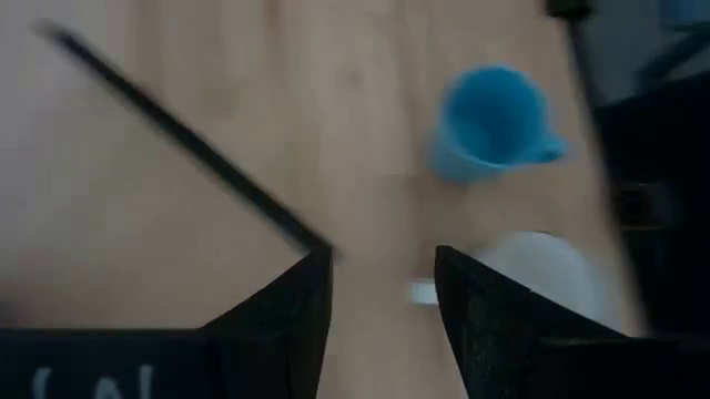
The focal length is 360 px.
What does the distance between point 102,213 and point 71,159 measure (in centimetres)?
4.0

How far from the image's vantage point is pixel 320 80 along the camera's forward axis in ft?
1.269

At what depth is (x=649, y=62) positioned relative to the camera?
41.3 cm

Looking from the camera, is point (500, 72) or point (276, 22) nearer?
point (500, 72)

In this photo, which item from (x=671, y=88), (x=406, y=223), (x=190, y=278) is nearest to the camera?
(x=190, y=278)

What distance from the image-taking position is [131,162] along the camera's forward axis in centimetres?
21.5

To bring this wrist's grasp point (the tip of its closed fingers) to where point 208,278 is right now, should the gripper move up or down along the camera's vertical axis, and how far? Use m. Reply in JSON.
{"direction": "down", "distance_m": 0.025}

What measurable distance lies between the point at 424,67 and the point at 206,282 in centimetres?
31.6

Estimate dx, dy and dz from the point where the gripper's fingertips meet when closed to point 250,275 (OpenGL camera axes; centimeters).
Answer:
(-7.2, -2.3, -9.8)

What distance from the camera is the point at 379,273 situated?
358 millimetres

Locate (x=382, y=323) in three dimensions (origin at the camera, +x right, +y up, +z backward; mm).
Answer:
(24, -117, -350)

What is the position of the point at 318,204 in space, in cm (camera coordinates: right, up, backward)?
(-3.9, -0.1, -36.5)

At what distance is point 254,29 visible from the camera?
0.392 metres

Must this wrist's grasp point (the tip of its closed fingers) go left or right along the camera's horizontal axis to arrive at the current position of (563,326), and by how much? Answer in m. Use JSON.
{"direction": "right", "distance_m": 0.025}

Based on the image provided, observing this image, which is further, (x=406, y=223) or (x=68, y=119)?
(x=406, y=223)

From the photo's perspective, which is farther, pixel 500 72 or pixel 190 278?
pixel 500 72

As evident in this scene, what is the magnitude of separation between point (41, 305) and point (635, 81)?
57.4 centimetres

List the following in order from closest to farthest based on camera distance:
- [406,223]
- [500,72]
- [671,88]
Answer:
1. [500,72]
2. [406,223]
3. [671,88]

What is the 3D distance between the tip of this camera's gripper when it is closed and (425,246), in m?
0.263

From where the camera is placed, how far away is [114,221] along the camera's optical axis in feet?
0.688

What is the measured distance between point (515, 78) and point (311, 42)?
21.8cm

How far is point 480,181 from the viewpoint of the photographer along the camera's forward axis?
379 mm

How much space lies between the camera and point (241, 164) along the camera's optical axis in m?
0.367

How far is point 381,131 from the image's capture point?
381 mm

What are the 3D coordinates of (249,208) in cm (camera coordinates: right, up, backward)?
(-6.4, -0.3, -21.4)

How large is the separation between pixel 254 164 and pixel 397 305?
0.202 metres

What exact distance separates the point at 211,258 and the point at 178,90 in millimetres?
249
